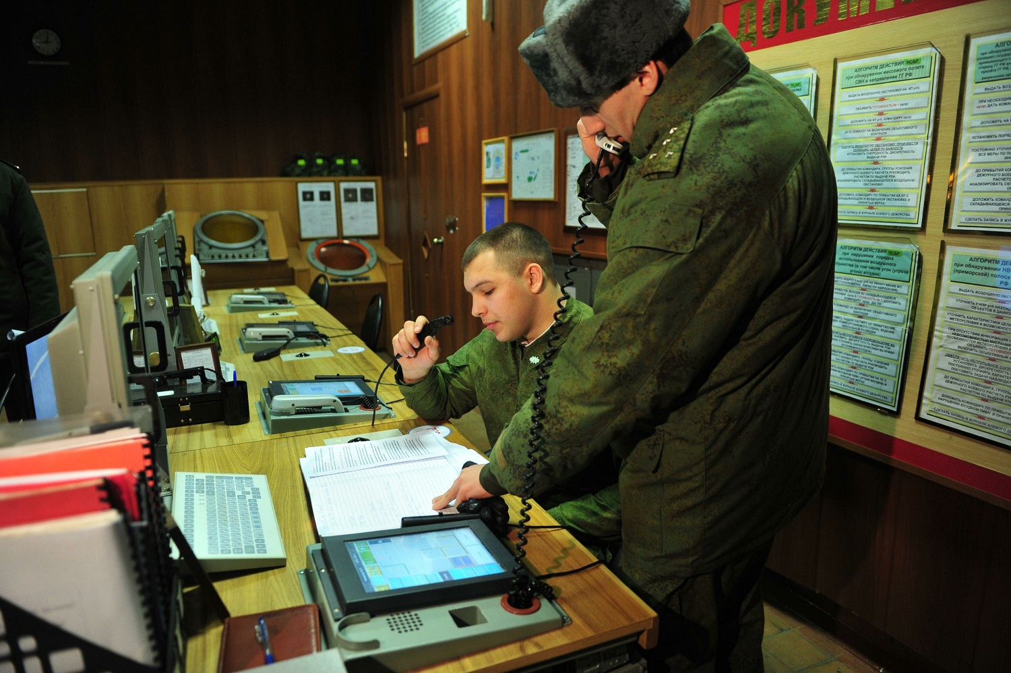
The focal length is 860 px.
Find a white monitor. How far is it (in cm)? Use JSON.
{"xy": [94, 340], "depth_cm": 172.5}
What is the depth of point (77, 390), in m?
1.79
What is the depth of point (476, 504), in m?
2.18
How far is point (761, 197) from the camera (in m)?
1.81
